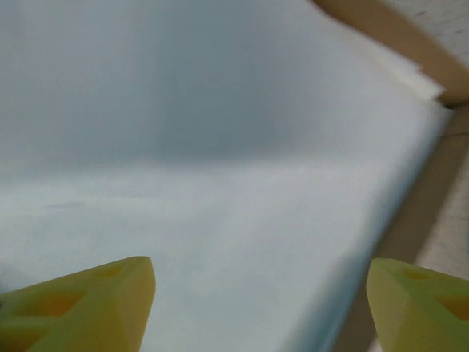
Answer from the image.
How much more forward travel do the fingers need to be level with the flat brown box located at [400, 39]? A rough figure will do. 0.10 m.
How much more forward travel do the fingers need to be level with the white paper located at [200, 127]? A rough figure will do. 0.08 m.
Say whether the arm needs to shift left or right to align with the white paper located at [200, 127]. Left.
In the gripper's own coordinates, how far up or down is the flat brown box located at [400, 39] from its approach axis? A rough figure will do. Up by 0.06 m.
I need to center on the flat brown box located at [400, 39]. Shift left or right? Right.
